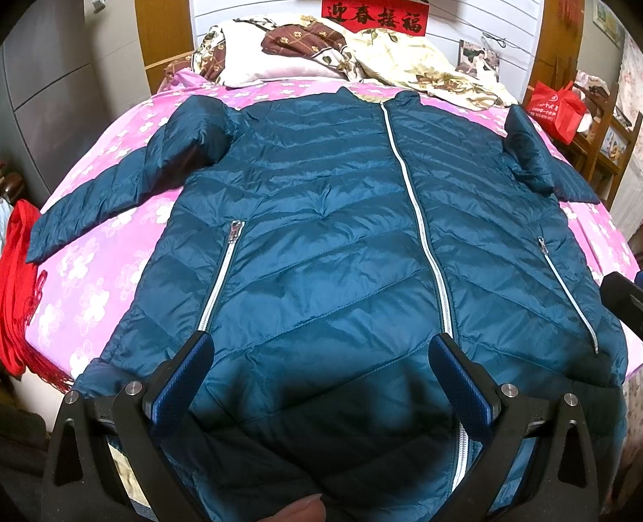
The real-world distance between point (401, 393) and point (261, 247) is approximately 145 millimeters.
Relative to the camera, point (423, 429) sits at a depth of 120 millimeters.
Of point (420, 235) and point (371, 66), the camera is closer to point (420, 235).
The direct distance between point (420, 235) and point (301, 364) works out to 143 millimeters.
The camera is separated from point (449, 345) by 91 millimeters.
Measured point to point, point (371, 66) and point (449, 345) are 858 millimeters apart.
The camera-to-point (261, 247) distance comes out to 198 millimeters.
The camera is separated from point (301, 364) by 146 millimeters.
